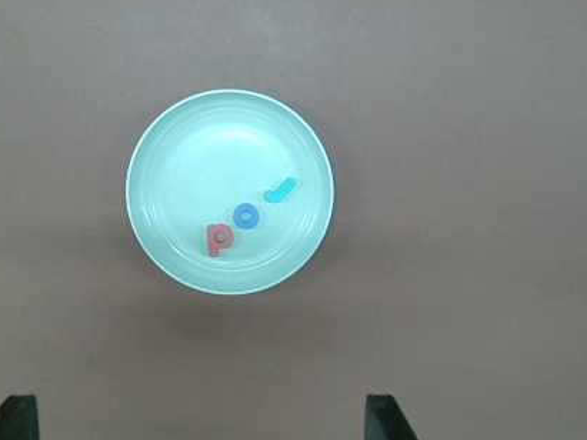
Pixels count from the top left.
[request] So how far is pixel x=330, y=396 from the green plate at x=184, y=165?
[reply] 28.5 centimeters
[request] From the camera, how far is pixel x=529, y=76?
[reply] 55.4 centimeters
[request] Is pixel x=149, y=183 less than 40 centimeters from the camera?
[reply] no
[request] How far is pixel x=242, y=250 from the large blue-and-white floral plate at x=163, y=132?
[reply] I'd need a view that shows the large blue-and-white floral plate, and this one doesn't.
